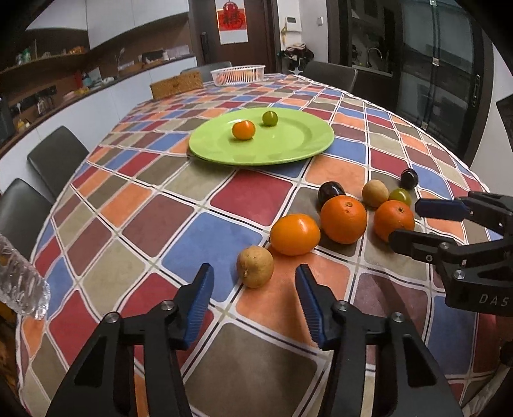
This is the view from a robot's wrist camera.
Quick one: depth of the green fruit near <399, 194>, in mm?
~154 mm
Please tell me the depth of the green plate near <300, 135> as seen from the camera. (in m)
~0.280 m
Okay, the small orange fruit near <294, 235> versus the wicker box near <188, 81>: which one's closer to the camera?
the small orange fruit
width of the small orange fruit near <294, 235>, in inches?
~1.5 in
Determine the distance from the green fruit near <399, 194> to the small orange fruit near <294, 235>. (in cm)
~12.1 cm
